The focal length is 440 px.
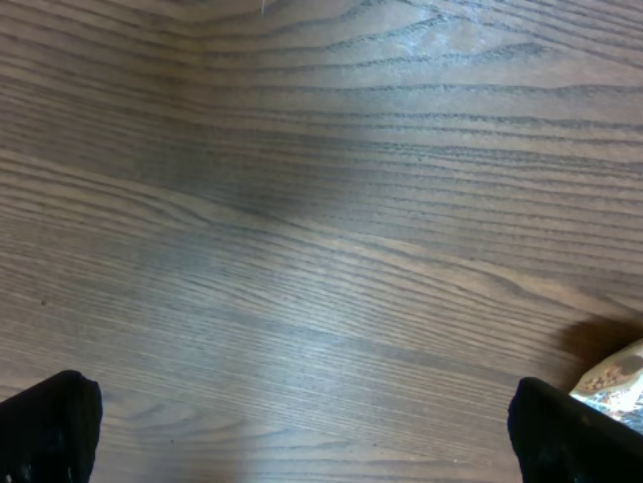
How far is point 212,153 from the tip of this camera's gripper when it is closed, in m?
0.17

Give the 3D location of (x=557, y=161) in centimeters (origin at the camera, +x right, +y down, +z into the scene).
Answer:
(13.0, -4.4, 24.5)

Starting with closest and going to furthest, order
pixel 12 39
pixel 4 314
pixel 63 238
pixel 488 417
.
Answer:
1. pixel 12 39
2. pixel 63 238
3. pixel 4 314
4. pixel 488 417

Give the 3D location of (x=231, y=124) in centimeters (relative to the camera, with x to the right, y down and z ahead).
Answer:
(-4.9, -6.3, 23.2)

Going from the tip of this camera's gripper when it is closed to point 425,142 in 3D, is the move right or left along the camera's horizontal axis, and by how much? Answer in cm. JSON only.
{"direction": "right", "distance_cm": 6.2}

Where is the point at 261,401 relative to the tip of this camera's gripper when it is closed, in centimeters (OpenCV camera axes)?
(-3.8, 8.1, 21.6)

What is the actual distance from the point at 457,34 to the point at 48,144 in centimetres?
22.5

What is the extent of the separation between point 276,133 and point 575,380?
0.26 metres

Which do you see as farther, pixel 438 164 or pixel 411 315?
pixel 411 315

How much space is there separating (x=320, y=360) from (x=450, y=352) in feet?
0.29

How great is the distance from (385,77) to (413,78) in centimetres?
1.4

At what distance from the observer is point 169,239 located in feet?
0.85

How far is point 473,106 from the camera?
0.762ft

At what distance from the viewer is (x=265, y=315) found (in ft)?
0.92

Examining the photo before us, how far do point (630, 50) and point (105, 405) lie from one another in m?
0.39

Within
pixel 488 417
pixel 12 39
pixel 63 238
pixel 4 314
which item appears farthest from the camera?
pixel 488 417

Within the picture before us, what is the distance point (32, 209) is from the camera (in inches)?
9.78

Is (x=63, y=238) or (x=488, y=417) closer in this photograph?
(x=63, y=238)

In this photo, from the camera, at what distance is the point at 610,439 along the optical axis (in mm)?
69

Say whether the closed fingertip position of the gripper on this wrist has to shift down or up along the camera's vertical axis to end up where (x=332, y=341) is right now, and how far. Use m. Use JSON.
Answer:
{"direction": "down", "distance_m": 0.032}

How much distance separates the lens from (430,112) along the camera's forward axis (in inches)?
9.15

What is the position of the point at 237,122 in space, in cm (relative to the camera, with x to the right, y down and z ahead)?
(-4.5, -6.4, 23.2)

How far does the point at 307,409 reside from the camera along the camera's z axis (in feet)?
1.03

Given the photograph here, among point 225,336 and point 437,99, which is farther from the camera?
point 225,336

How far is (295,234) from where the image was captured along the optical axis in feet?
0.85

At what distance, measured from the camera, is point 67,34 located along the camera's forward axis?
21.2 cm

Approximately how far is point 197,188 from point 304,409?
177mm
